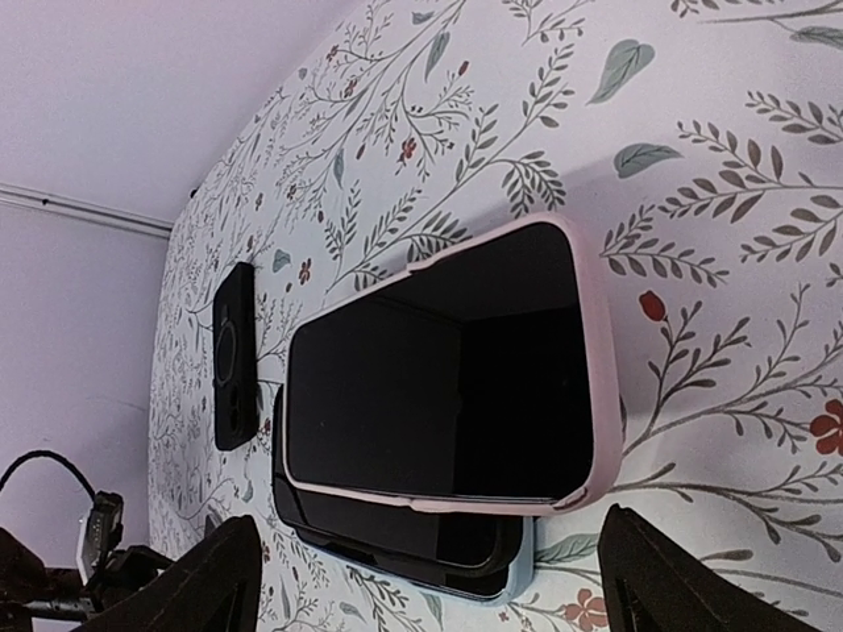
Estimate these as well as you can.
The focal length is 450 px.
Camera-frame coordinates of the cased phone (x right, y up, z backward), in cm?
(0.5, -2.4, -12.8)
